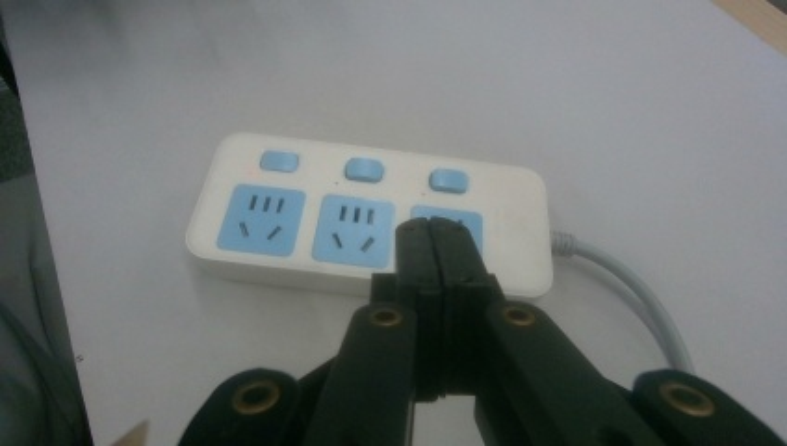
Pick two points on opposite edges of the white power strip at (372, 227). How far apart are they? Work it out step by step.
Real size ≈ 7.4 cm
Endpoints: (364, 296), (382, 149)
Apparent size = √((382 - 364)² + (296 - 149)²) = 148 px
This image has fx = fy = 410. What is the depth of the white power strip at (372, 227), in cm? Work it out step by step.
Distance = focal length · real size / apparent size = 410 · 7.4 / 148 = 20.5 cm
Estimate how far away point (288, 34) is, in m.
0.279
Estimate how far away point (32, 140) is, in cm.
22.5
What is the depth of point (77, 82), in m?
0.245
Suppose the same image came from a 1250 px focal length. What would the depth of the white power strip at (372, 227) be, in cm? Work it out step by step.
Distance = focal length · real size / apparent size = 1250 · 7.4 / 148 = 62.5 cm
